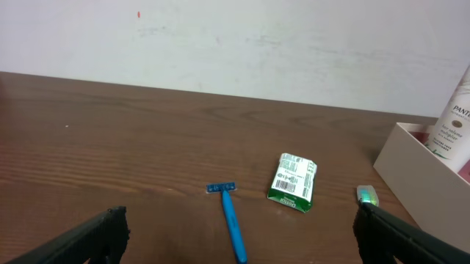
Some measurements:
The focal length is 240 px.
L/R offset from the gripper to the white bottle: 10.7 inches to the right
remaining stroke from the jaw tips to the white bottle: 7.8 inches
